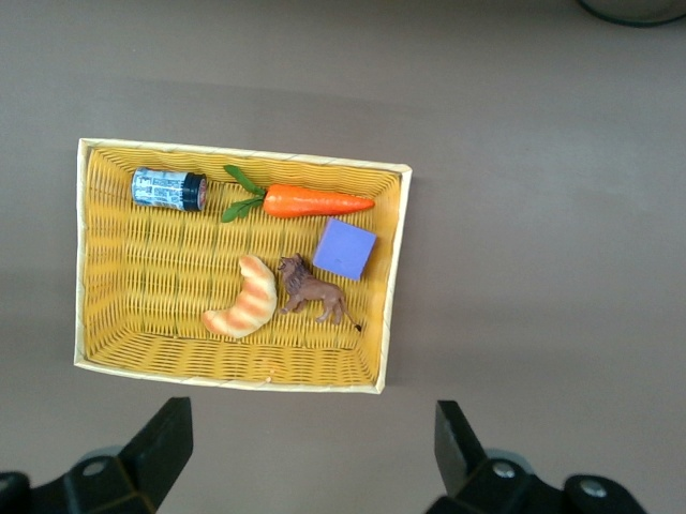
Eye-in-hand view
Query: In three-dimensional space, how far apart are the yellow basket at (97, 269) and the spot at (170, 190)? Measure in m.
Result: 0.141
Query: For this image, determine the depth of the yellow basket at (97, 269). Measure in m.
Result: 0.517
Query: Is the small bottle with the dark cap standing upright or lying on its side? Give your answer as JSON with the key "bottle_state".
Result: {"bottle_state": "lying on its side"}
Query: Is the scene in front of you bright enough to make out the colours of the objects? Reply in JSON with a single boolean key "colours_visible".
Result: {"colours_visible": true}
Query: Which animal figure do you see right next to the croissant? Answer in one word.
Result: Lion
Query: Please tell me the depth of the spot at (170, 190) as seen from the camera. Measure in m.
Result: 0.498
